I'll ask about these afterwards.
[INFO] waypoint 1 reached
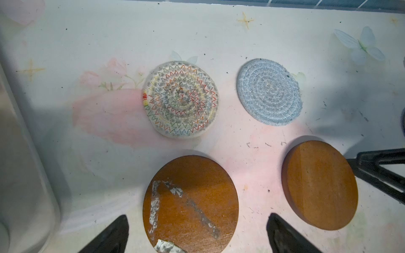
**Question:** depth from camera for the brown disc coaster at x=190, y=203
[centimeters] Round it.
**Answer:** 16 centimetres

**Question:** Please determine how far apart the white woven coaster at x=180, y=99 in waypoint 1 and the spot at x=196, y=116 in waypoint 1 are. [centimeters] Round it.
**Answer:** 3 centimetres

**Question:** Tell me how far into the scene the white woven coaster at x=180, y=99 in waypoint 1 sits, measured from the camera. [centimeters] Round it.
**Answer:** 20 centimetres

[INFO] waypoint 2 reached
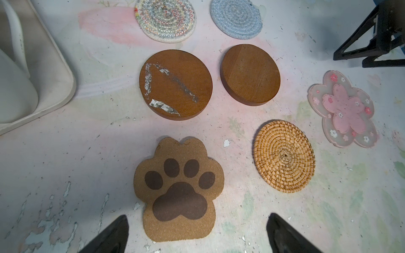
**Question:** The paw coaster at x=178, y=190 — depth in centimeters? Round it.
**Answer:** 18 centimetres

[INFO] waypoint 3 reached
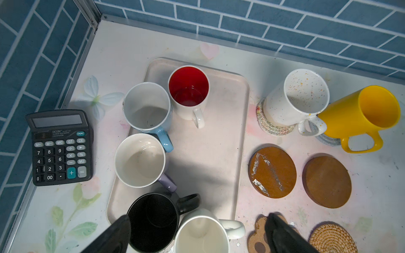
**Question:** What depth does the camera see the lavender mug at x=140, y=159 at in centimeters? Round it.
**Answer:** 32 centimetres

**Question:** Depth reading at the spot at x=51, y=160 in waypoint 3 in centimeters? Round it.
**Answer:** 30 centimetres

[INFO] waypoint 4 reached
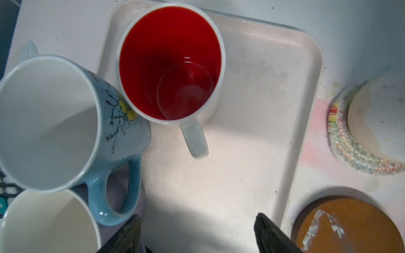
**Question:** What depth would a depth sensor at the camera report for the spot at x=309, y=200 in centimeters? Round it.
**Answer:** 17 centimetres

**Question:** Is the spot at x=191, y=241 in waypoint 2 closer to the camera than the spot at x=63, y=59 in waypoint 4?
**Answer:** nope

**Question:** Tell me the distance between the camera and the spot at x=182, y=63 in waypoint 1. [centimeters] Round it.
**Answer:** 21 centimetres

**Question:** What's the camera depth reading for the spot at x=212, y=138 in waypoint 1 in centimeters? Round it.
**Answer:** 19 centimetres

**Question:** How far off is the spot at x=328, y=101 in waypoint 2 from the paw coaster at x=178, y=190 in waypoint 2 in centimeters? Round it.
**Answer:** 32 centimetres

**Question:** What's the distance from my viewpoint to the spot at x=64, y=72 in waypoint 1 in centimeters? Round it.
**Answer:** 18 centimetres

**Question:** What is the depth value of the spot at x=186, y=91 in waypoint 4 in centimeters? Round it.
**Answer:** 19 centimetres

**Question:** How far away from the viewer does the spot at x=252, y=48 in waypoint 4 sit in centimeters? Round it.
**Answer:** 18 centimetres

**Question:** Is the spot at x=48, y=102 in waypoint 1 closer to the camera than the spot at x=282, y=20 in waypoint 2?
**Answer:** yep

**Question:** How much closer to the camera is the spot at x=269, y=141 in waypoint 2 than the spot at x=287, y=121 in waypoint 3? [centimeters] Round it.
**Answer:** 7 centimetres

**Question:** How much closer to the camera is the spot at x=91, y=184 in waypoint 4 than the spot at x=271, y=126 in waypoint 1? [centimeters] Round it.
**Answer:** 11 centimetres

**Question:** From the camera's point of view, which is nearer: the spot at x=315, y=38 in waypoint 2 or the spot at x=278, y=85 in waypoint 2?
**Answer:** the spot at x=278, y=85 in waypoint 2

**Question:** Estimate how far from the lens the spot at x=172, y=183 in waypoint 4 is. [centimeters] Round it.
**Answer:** 19 centimetres

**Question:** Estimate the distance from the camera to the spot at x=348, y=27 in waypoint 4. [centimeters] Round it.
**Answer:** 17 centimetres

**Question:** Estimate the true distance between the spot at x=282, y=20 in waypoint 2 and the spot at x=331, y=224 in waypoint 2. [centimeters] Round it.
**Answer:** 37 centimetres

